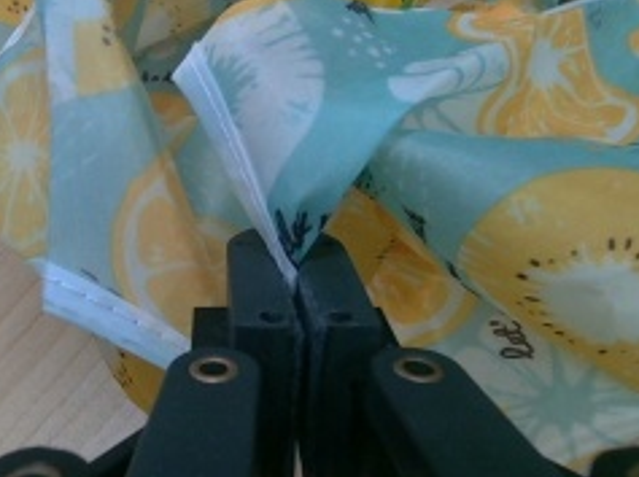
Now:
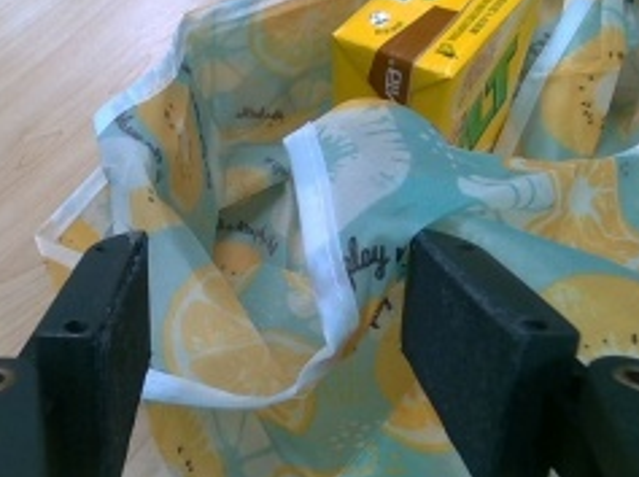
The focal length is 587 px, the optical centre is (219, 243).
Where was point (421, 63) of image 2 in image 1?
out of view
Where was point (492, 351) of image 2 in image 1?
on the gripper
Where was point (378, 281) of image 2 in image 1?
moved
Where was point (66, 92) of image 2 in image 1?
out of view
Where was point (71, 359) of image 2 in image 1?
on the gripper
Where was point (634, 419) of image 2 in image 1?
on the gripper
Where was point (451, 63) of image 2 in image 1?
out of view
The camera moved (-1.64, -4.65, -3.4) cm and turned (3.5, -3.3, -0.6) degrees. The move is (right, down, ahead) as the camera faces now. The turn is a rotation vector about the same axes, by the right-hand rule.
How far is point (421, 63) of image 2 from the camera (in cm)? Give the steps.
Match in image 1: out of view, so can't triangulate
Estimated depth ≈ 16.7 cm
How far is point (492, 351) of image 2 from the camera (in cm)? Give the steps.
Match in image 1: it moves with the camera, so can't triangulate
Estimated depth ≈ 7.5 cm
